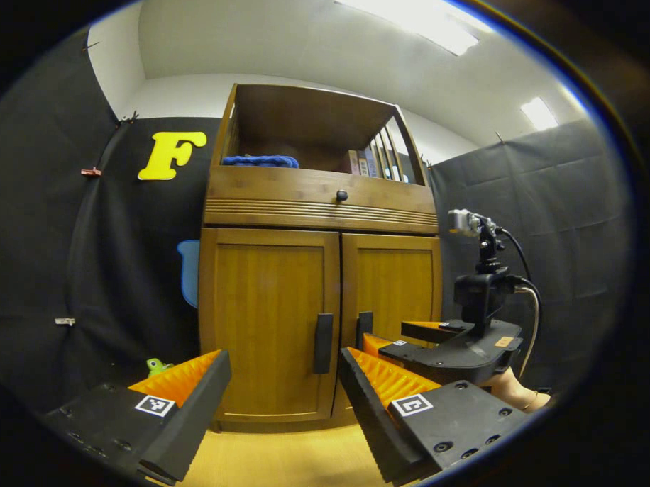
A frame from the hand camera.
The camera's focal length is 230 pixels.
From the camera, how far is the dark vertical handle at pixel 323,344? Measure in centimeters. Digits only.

43.5

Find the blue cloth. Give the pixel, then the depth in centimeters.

260,161, 56.0 cm

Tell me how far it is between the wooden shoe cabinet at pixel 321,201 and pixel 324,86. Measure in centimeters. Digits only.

202.0

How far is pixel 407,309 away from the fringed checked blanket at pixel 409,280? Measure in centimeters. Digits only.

Not in view

